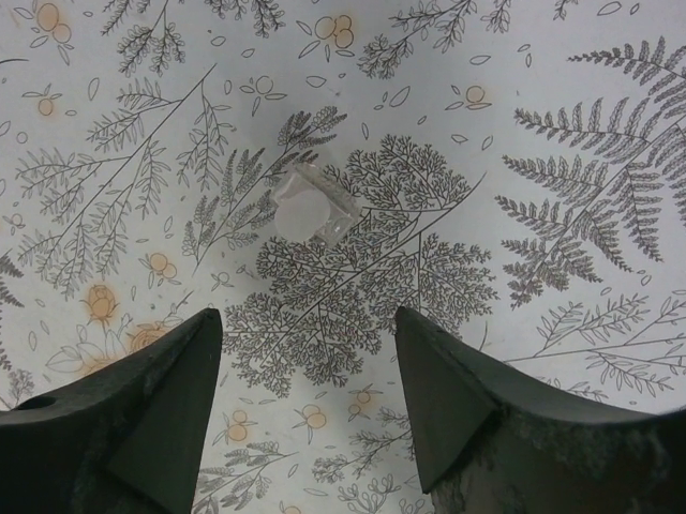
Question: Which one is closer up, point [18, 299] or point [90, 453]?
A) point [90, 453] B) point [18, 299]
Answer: A

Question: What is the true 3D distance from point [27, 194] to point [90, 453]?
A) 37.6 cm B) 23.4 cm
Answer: B

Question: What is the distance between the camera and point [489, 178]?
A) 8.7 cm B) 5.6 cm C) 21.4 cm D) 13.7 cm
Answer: C

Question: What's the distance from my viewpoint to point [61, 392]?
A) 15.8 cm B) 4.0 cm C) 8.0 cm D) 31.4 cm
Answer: C

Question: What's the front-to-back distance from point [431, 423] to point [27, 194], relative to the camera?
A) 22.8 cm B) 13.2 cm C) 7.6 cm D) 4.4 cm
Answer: B

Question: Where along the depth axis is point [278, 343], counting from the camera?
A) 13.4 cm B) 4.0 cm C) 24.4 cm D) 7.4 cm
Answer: C

